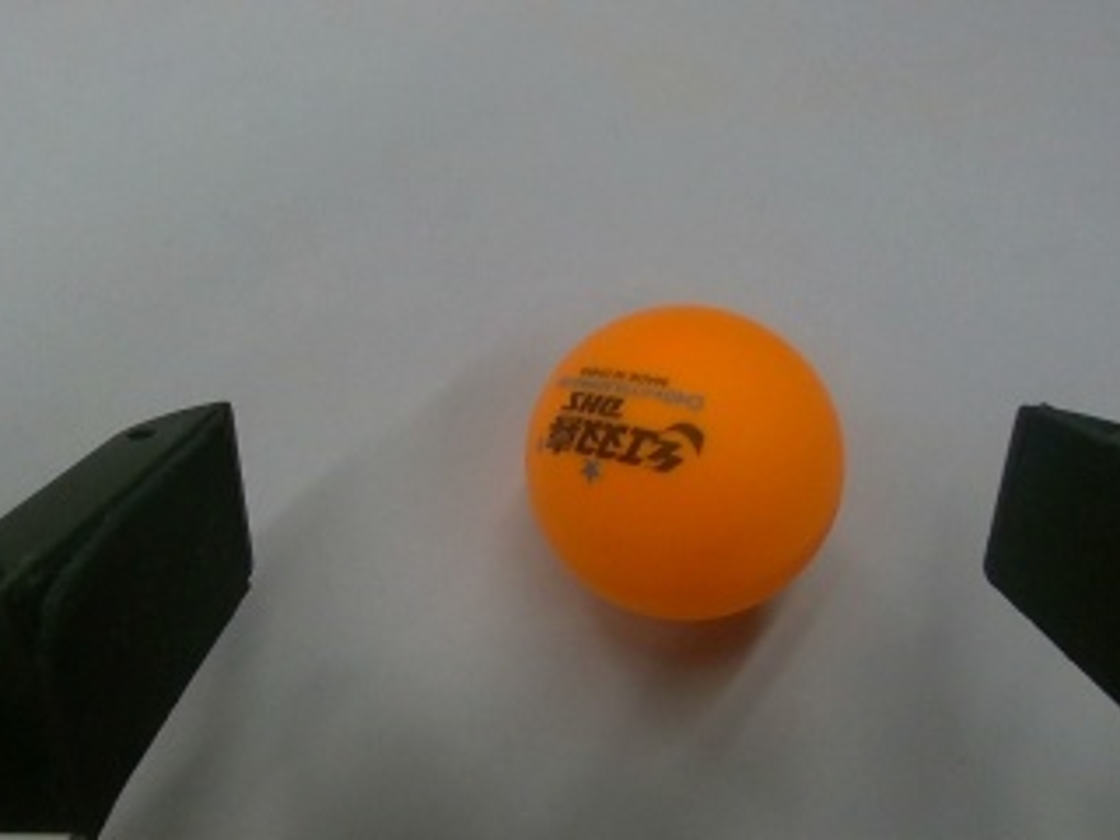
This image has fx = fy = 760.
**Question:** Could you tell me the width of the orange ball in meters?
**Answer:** 0.037 m

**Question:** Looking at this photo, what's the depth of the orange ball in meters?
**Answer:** 0.081 m

